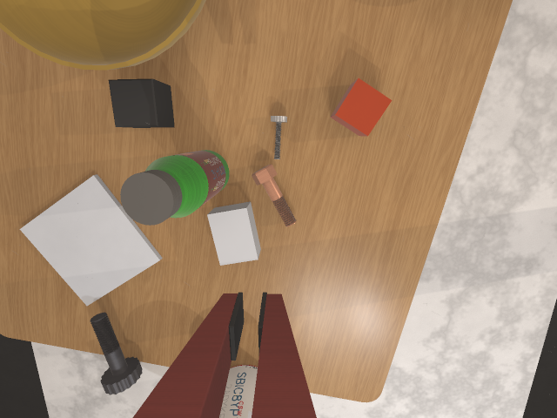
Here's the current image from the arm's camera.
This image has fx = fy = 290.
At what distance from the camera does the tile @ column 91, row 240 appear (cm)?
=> About 28.9 cm from the camera.
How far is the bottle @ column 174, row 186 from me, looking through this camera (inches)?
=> Close to 6.4 in.
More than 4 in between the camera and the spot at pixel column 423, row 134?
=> yes
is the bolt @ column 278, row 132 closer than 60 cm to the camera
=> yes
